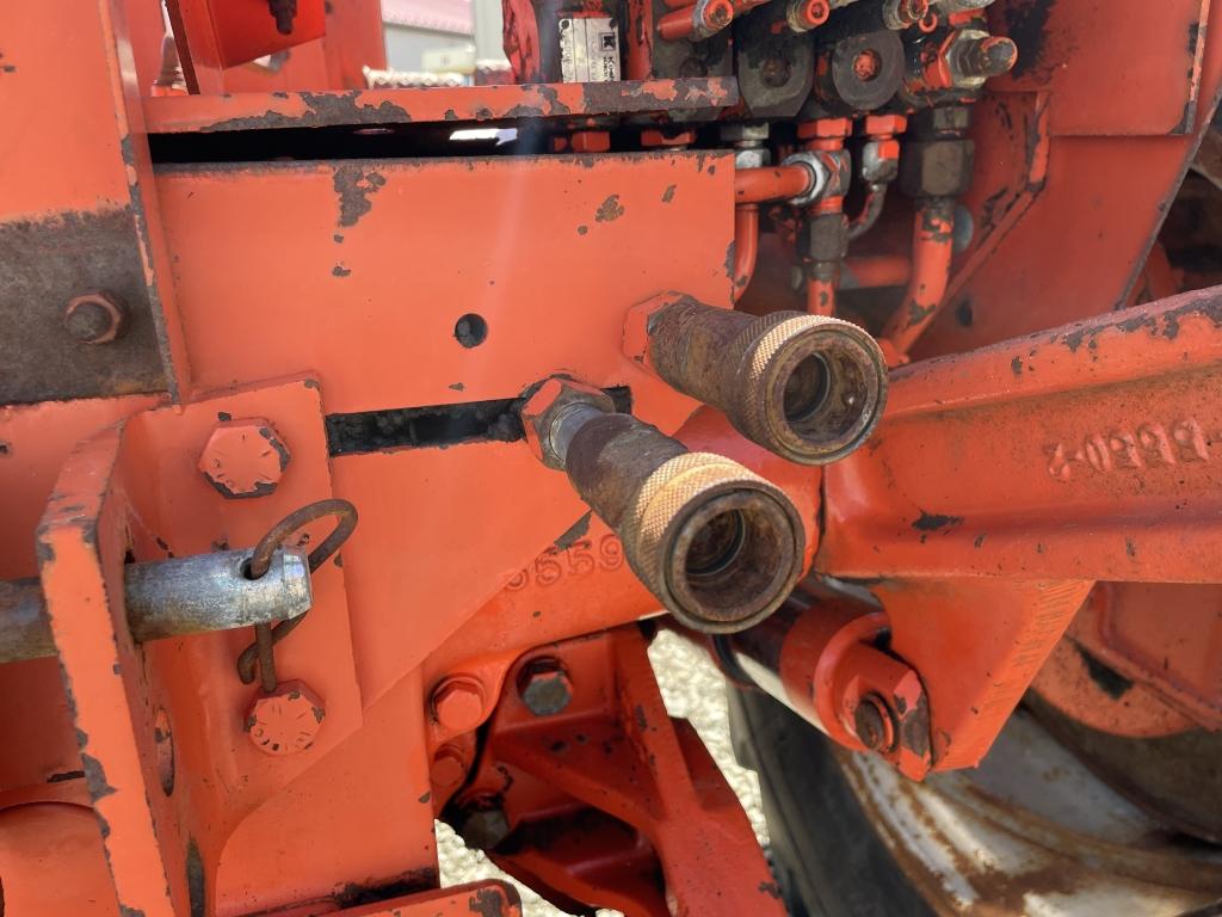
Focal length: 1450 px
Is the hex nut at 551,410 nearer to the camera than the orange hydraulic line at 925,274, or the other way round? Use a full sentence.
=> Of the orange hydraulic line at 925,274 and the hex nut at 551,410, the one in front from the camera's view is the hex nut.
i need the depth for the hydraulic fitting at 672,509
Use a full sentence.
=> From where the picture was taken, the hydraulic fitting at 672,509 is about 31.8 centimeters away.
Depth of the rusty bolt at 244,459 from the viewer? Use a full sentence.
=> Measured from the camera, the rusty bolt at 244,459 is 41.1 centimeters away.
